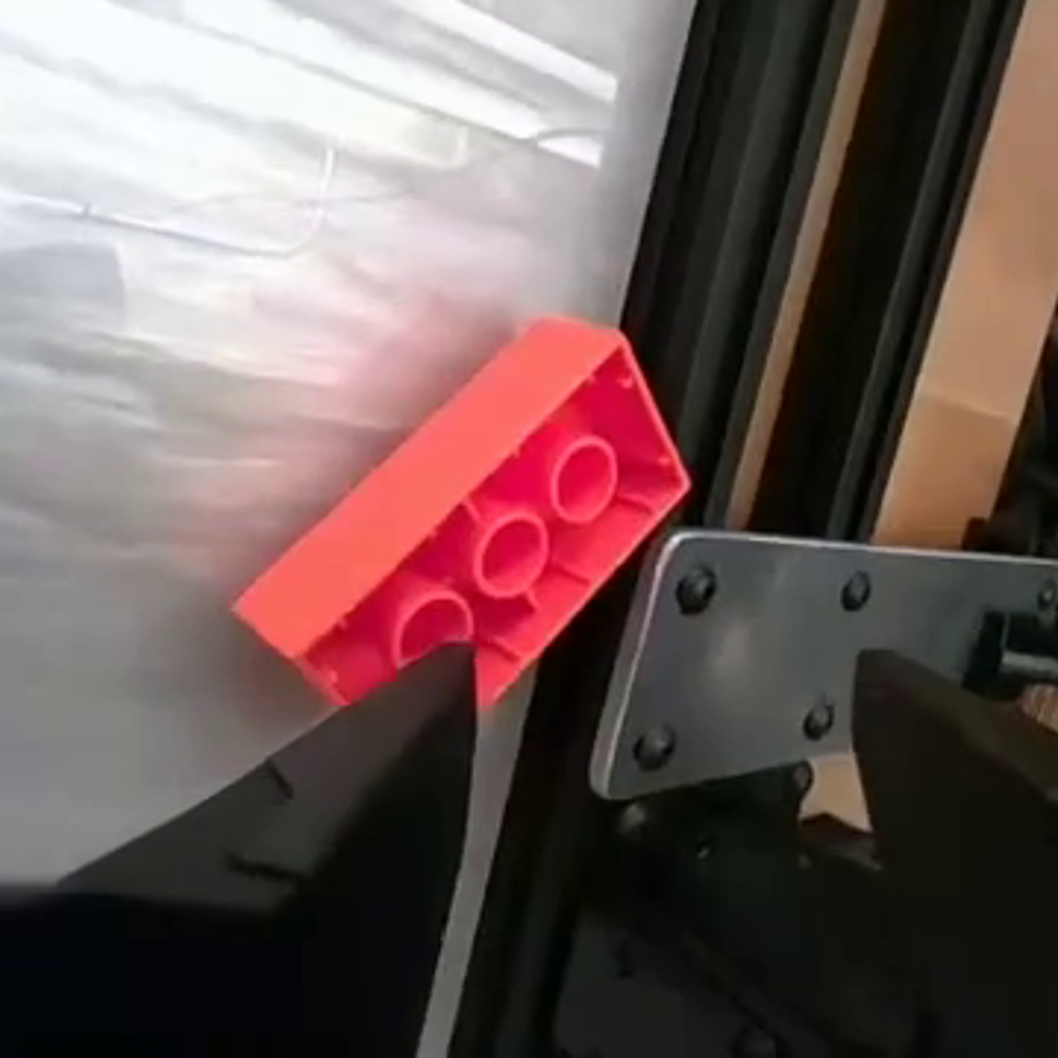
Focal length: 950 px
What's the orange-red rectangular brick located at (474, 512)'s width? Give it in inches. I'd estimate 1.5 in.
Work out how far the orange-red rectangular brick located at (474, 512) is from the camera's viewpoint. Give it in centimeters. About 13.9 cm from the camera.
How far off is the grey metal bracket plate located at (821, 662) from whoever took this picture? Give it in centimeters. The depth is 21.3 cm.
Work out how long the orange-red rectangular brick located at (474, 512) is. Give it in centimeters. I make the orange-red rectangular brick located at (474, 512) about 6.7 cm.
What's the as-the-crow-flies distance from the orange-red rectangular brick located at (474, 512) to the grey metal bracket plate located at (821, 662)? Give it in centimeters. The distance is about 10.7 cm.
